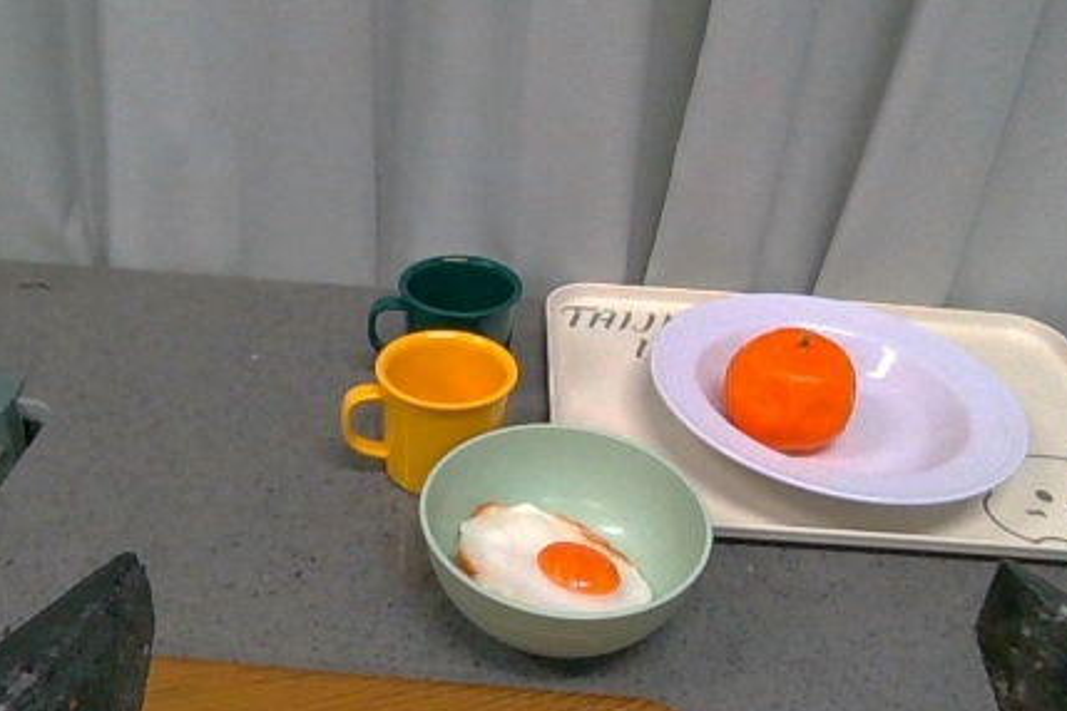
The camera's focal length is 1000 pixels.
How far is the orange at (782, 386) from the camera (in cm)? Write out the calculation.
True size ≈ 7.4 cm
Edges: (727, 368), (852, 409)
Size in pixels = √((852 - 727)² + (409 - 368)²) = 132 px
Distance from the camera = focal length × true size / size in pixels = 1000 × 7.4 / 132 = 56.1 cm
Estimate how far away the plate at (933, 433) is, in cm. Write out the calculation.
True size ≈ 22.4 cm
Edges: (655, 343), (1024, 456)
Size in pixels = √((1024 - 655)² + (456 - 343)²) = 386 px
Distance from the camera = focal length × true size / size in pixels = 1000 × 22.4 / 386 = 58.0 cm
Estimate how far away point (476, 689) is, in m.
0.422
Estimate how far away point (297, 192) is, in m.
0.716
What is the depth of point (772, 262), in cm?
72.9
